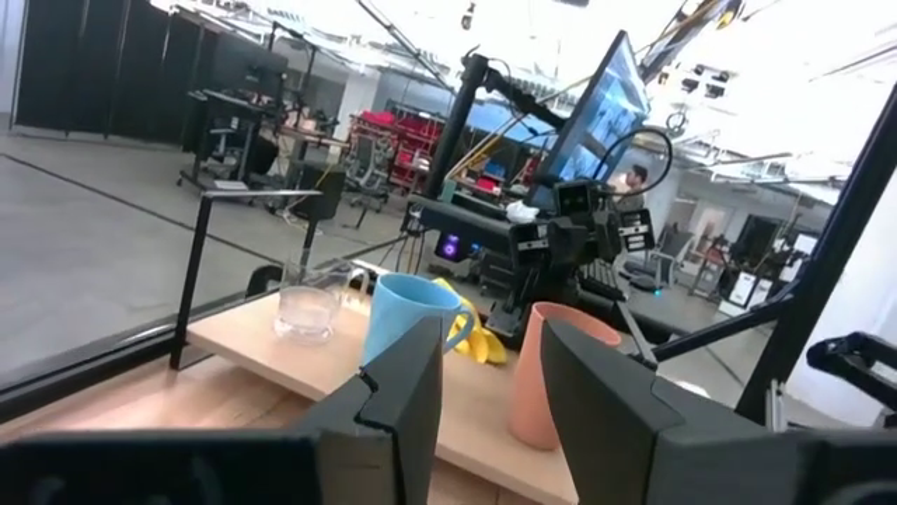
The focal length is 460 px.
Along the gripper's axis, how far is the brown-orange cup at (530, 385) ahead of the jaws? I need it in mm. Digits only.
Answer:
286
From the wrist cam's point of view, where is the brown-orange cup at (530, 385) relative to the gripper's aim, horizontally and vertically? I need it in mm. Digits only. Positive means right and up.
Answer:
[+67, -218]
